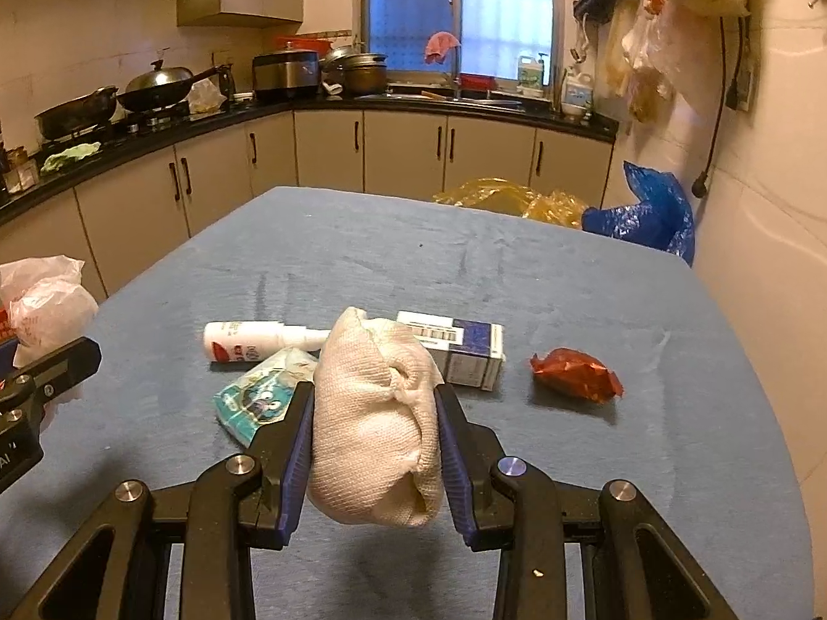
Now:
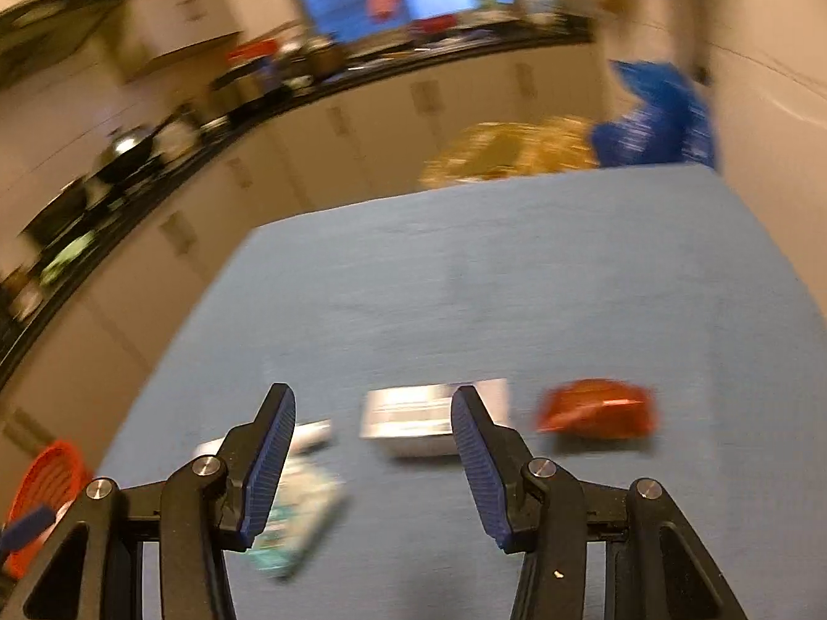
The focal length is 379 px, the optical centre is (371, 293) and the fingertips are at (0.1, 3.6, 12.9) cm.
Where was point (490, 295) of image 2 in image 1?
[487, 286]
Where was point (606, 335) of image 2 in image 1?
[579, 336]
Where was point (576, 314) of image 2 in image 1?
[556, 316]
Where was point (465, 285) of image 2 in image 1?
[466, 274]
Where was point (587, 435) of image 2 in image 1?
[559, 388]
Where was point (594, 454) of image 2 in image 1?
[562, 410]
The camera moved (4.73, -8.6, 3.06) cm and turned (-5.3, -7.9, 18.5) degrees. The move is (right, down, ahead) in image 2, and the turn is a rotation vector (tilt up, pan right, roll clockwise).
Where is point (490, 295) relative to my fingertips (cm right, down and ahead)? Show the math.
In image 1: (487, 286)
Lens distortion: small
Corrected for the turn = (487, 286) rotated by (5.3, 7.9, -18.5) degrees = (533, 202)
Parallax in y = 202 - 295 = -93 px
Pixels from centre = 202 - 293 = -91 px
Depth = (focal length * move down - pixels from centre * move ahead) / parallax = (379 * (-8.6) - (-91) * 3.06) / (-93) = (-3259.4 - (-278.46)) / (-93) = -2980.94 / (-93) = 32.1 cm
Right of the camera: about 10.4 cm
Down from the camera: about 0.2 cm
From the fingertips = (right, down, depth) - fingertips = (10.4, 0.2, 32.1) - (0.1, 3.6, 12.9) = (10.3, -3.4, 19.2) cm
Between the fingers? no
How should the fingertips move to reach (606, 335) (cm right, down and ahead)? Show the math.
In image 1: (579, 336)
Lens distortion: too large to triangulate
Depth: about 24.0 cm
Right of the camera: about 17.4 cm
Down from the camera: about 3.1 cm
From the fingertips = (right, down, depth) - fingertips = (17.4, 3.1, 24.0) - (0.1, 3.6, 12.9) = (17.3, -0.5, 11.1) cm
Between the fingers? no
